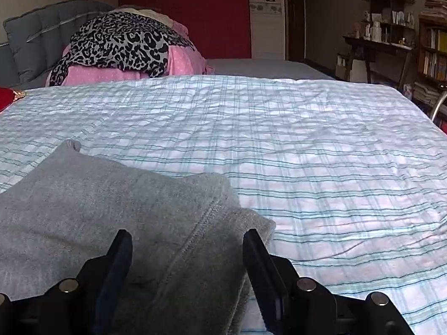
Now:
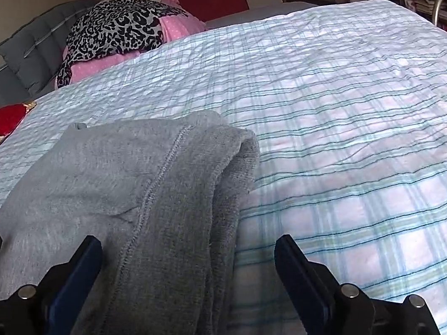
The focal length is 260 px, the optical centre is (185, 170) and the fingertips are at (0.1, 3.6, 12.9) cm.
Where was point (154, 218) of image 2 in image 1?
[174, 294]
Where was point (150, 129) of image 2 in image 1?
[177, 190]
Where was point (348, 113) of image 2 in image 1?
[346, 205]
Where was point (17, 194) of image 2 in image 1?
out of view
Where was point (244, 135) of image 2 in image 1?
[272, 228]
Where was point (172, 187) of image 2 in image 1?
[198, 266]
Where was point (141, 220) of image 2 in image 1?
[160, 293]
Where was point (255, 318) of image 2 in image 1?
out of view
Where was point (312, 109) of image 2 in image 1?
[313, 193]
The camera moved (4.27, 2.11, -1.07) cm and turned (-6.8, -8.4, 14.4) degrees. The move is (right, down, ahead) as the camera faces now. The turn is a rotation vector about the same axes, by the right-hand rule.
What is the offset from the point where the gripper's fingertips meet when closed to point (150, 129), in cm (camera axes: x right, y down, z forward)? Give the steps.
In image 1: (177, 190)
Lens distortion: small
Without the rotation = (177, 190) rotated by (6.8, 8.4, -14.4) degrees = (216, 156)
Shift in x = 216 - 150 = 66 px
Pixels from centre = 216 - 185 = 31 px
Depth = (focal length * move right - pixels from centre * move ahead) / shift = (260 * 4.27 - 31 * (-1.07)) / 66 = (1110.2 - (-33.17)) / 66 = 1143.37 / 66 = 17.3 cm
Right of the camera = (x - centre x) * depth / focal length = (150 - 185) * 17.3 / 260 = -2.3 cm
Down from the camera = (y - centre y) * depth / focal length = (129 - 170) * 17.3 / 260 = -2.7 cm
From the fingertips = (right, down, depth) - fingertips = (-2.3, -2.7, 17.3) - (0.1, 3.6, 12.9) = (-2.4, -6.3, 4.4) cm
Between the fingers? no
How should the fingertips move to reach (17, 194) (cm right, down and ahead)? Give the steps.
In image 1: out of view, so can't triangulate
Estimated depth ≈ 19.9 cm
Right of the camera ≈ -15.4 cm
Down from the camera ≈ 2.2 cm
From the fingertips = (right, down, depth) - fingertips = (-15.4, 2.2, 19.9) - (0.1, 3.6, 12.9) = (-15.5, -1.4, 7.0) cm
Between the fingers? no
